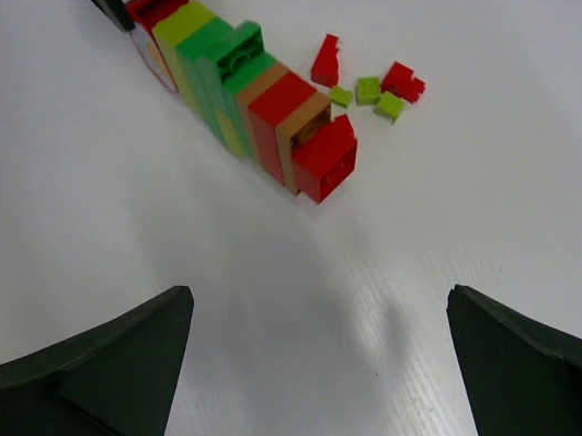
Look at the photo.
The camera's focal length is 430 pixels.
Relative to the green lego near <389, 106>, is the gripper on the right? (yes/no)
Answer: no
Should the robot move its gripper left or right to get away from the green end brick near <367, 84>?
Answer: left
